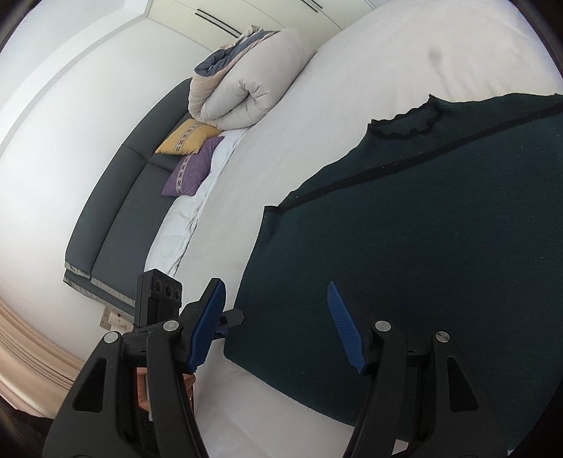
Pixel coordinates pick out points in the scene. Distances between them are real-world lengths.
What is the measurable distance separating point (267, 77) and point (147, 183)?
110.4 centimetres

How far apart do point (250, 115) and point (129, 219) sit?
1.076 meters

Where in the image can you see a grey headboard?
(116,197)

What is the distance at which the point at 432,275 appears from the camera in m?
0.125

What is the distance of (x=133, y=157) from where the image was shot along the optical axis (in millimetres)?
1332

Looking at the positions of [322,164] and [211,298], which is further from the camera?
[322,164]

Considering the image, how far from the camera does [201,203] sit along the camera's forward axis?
103.5 cm

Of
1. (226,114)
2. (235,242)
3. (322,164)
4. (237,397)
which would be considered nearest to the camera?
(237,397)

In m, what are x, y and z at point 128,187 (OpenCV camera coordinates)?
(-1.074, -0.315, 1.322)

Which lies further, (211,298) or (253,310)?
(253,310)

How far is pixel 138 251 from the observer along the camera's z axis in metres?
1.281

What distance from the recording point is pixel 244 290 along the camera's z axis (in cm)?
34.2

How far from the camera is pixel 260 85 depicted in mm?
803

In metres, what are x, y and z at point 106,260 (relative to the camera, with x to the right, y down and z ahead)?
(-1.181, 0.214, 1.180)

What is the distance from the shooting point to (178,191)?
4.044 feet

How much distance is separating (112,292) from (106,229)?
0.454 metres

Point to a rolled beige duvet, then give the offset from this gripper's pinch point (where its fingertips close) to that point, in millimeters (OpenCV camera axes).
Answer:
[246,85], offset (-126, -678, 676)

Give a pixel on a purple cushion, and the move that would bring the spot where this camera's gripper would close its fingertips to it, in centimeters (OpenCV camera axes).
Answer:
[193,169], offset (-45.7, -37.6, 100.5)

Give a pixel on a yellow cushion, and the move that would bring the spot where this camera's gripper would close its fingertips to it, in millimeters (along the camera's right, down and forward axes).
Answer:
[188, 136], offset (-539, -626, 1076)

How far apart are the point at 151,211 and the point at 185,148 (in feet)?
1.660

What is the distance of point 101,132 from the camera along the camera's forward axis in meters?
1.264
